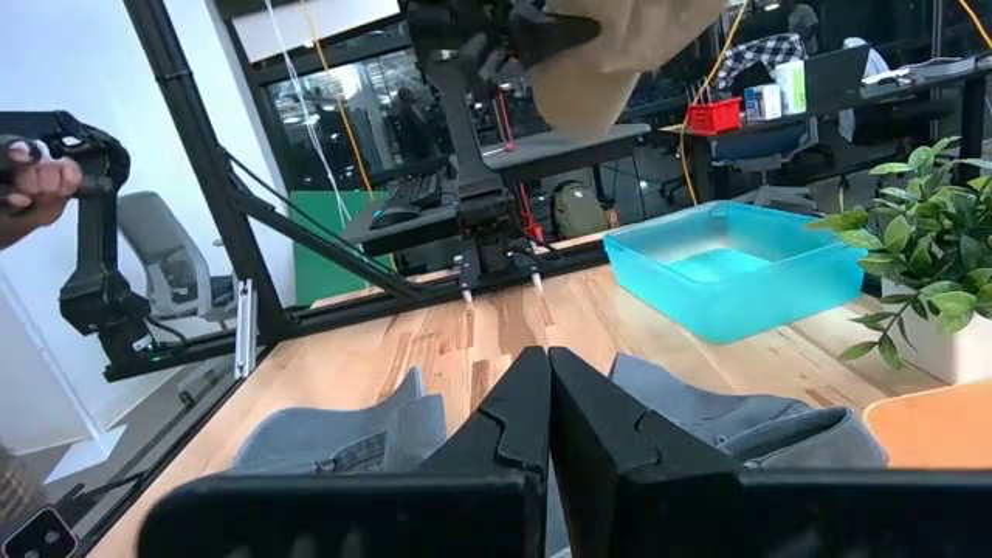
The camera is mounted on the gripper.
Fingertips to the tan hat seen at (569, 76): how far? approximately 43.4 centimeters
